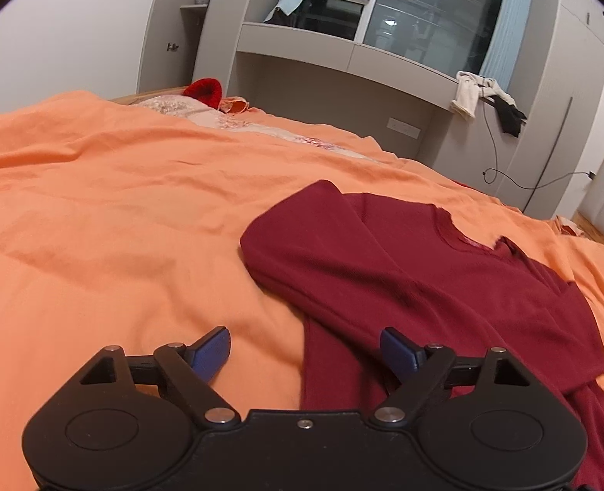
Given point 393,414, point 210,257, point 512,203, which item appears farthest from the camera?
point 512,203

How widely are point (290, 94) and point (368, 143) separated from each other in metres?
1.25

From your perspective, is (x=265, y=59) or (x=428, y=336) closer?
(x=428, y=336)

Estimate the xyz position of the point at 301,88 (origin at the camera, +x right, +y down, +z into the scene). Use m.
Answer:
(-0.011, -1.196, 1.969)

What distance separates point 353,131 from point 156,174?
199.0 centimetres

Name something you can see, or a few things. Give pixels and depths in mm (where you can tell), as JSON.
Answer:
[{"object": "cable", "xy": [533, 187]}, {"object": "patterned pillow", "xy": [174, 108], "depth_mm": 731}, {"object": "orange bedspread", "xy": [109, 212], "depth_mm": 230}]

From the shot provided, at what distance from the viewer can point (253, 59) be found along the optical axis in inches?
67.27

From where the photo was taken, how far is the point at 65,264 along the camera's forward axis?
0.16 metres

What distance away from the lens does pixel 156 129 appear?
0.41m

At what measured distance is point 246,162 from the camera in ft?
1.32

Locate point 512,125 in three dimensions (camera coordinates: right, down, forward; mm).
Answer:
(1246, -745, 1274)

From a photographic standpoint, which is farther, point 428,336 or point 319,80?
point 319,80

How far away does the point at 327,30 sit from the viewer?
6.143 ft

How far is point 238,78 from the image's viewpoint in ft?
5.45

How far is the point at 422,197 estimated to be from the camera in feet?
1.56

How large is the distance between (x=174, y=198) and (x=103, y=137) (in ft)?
0.70

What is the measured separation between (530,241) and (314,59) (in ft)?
4.92

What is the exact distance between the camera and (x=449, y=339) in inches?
7.44
